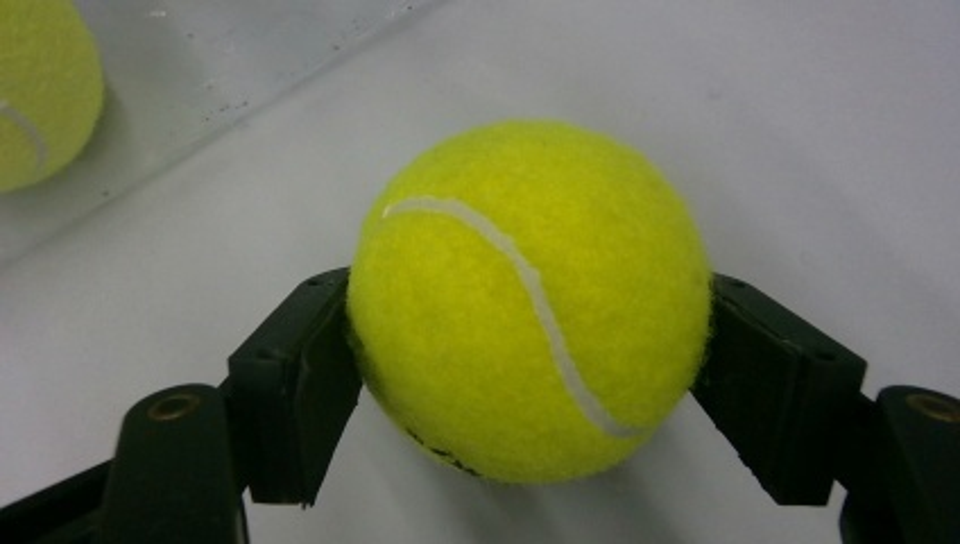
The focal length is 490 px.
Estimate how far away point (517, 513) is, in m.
0.12
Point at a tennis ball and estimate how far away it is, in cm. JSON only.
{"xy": [528, 295], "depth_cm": 6.6}
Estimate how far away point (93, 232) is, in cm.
14.0
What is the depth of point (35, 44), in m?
0.11
